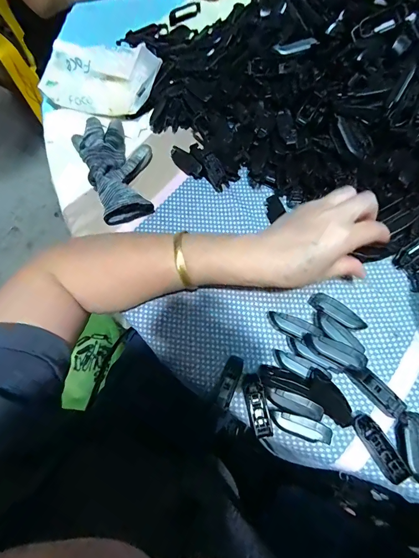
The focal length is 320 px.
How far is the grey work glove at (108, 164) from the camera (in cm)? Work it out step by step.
Endpoints: (92, 117), (135, 219)
Actual size ≈ 13.0 cm
Size in pixels = sqrt((135 - 92)^2 + (219 - 117)^2) = 111 px
Distance = focal length * actual size / size in pixels = 320 * 13.0 / 111 = 37.5 cm
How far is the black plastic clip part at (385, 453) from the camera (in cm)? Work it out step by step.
Endpoints: (355, 413), (403, 481)
Actual size ≈ 7.2 cm
Size in pixels = sqrt((403 - 355)^2 + (481 - 413)^2) = 83 px
Distance = focal length * actual size / size in pixels = 320 * 7.2 / 83 = 27.8 cm
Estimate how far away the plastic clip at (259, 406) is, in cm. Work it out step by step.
Endpoints: (248, 373), (264, 438)
Actual size ≈ 6.2 cm
Size in pixels = sqrt((264 - 248)^2 + (438 - 373)^2) = 67 px
Distance = focal length * actual size / size in pixels = 320 * 6.2 / 67 = 29.6 cm
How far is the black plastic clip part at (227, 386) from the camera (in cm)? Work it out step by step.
Endpoints: (238, 357), (218, 406)
Actual size ≈ 5.0 cm
Size in pixels = sqrt((238 - 218)^2 + (406 - 357)^2) = 53 px
Distance = focal length * actual size / size in pixels = 320 * 5.0 / 53 = 30.2 cm
